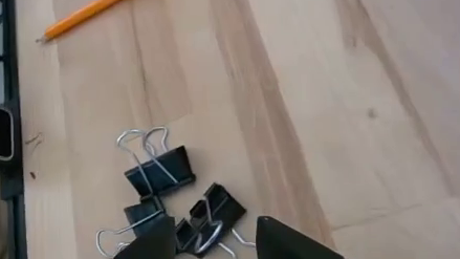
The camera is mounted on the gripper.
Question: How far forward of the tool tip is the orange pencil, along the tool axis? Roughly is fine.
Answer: around 17 cm

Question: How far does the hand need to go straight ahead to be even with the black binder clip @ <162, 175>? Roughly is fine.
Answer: around 7 cm

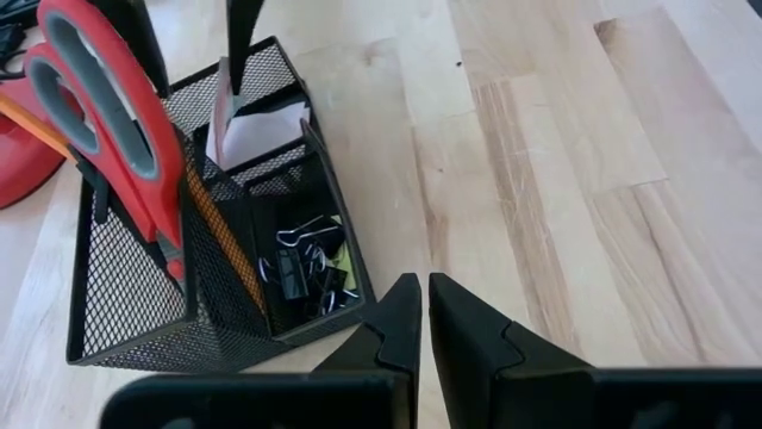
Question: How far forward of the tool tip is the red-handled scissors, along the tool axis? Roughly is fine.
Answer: around 5 cm

